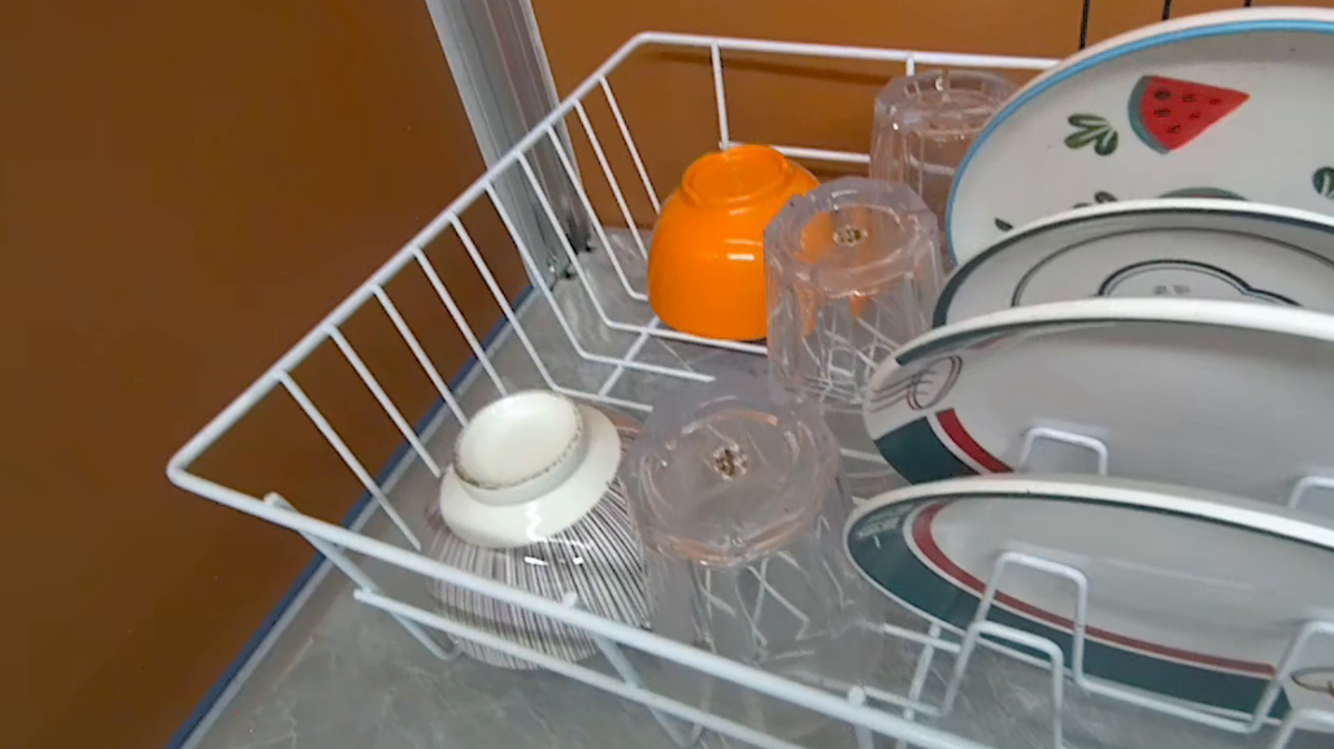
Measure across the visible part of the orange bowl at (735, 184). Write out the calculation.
Physical size ≈ 9.6 cm
Edges: (692, 333), (756, 144)
Apparent size = √((756 − 692)² + (333 − 144)²) = 200 px
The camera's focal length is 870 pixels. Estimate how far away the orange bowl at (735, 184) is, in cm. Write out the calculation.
Distance = focal length × physical size ÷ apparent size = 870 × 9.6 ÷ 200 = 41.8 cm
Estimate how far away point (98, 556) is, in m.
0.343
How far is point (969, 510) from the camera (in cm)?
24.0
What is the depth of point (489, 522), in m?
0.312
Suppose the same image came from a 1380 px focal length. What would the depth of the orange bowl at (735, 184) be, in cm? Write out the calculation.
Distance = focal length × physical size ÷ apparent size = 1380 × 9.6 ÷ 200 = 66.2 cm
